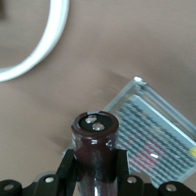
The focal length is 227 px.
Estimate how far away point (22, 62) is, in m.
0.234
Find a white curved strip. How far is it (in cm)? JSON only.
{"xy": [35, 59], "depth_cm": 21.0}
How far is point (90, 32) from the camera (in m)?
0.221
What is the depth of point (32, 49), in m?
0.230
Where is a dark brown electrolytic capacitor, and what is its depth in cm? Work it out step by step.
Location: (95, 155)
Edges: (76, 159), (116, 159)
Apparent span = 116 - 76 = 40 px
Actual span ~ 2.6 cm
Distance from the camera = focal length * actual span / apparent span = 227 * 2.6 / 40 = 14.8 cm
